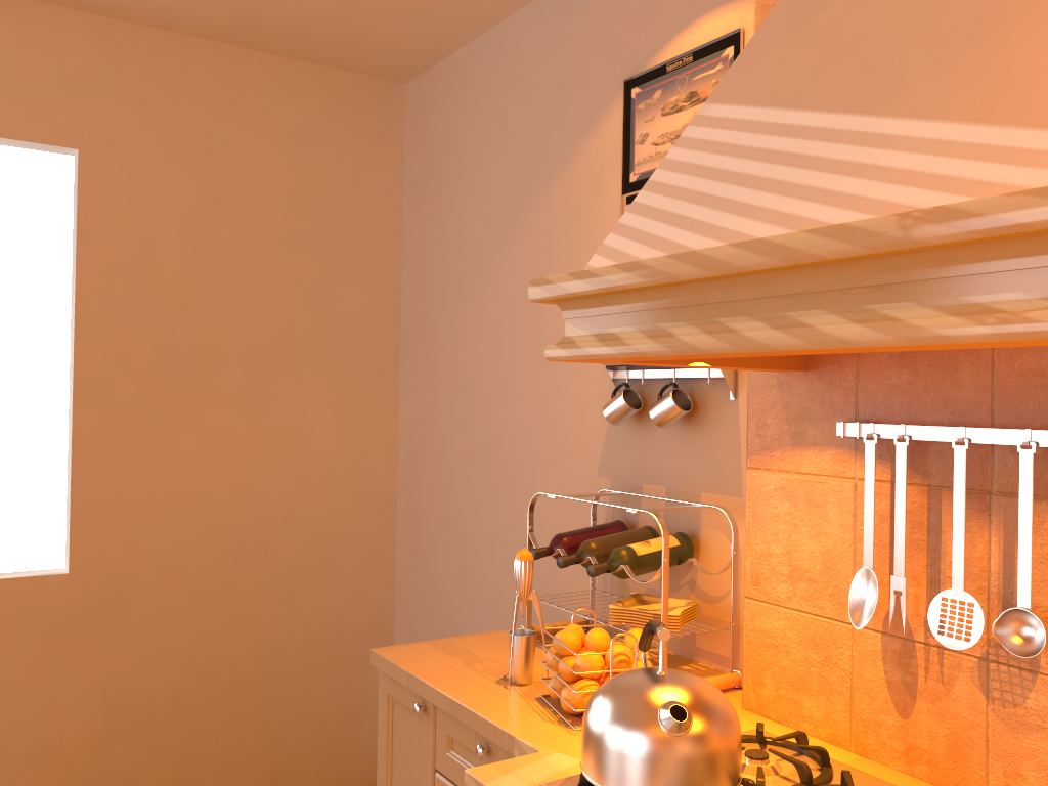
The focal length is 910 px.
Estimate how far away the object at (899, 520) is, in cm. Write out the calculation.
Opposite edges: (908, 435), (903, 631)
True size ~ 31.7 cm
Apparent size = sqrt((908 - 903)**2 + (631 - 435)**2) = 196 px
Depth = focal length * true size / apparent size = 910 * 31.7 / 196 = 147.2 cm
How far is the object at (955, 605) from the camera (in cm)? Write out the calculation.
Opposite edges: (954, 440), (971, 647)
True size ~ 31.5 cm
Apparent size = sqrt((971 - 954)**2 + (647 - 440)**2) = 208 px
Depth = focal length * true size / apparent size = 910 * 31.5 / 208 = 137.8 cm
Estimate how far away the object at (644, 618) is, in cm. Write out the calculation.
Opposite edges: (609, 617), (695, 620)
True size ~ 18.9 cm
Apparent size = sqrt((695 - 609)**2 + (620 - 617)**2) = 86 px
Depth = focal length * true size / apparent size = 910 * 18.9 / 86 = 200.0 cm
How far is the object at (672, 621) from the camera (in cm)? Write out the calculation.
Opposite edges: (608, 617), (695, 620)
True size ~ 19.2 cm
Apparent size = sqrt((695 - 608)**2 + (620 - 617)**2) = 87 px
Depth = focal length * true size / apparent size = 910 * 19.2 / 87 = 200.8 cm
